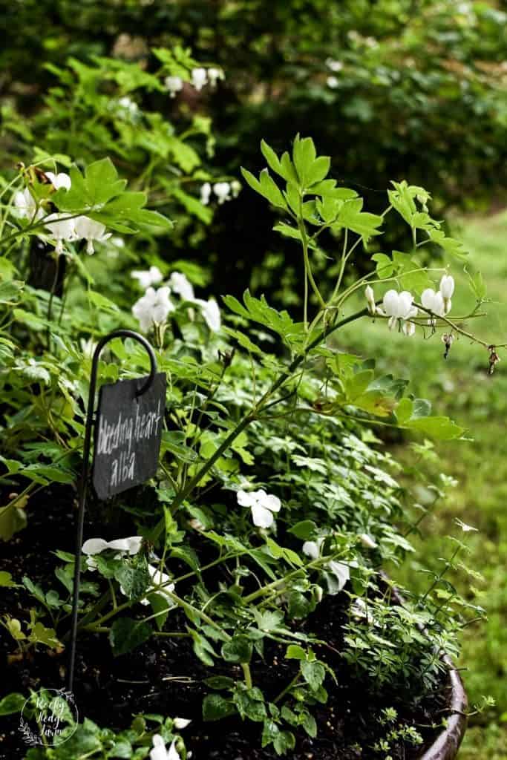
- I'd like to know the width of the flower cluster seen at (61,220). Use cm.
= 4.8
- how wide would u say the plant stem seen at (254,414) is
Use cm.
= 0.5
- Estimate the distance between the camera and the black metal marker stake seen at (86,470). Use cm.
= 93.1
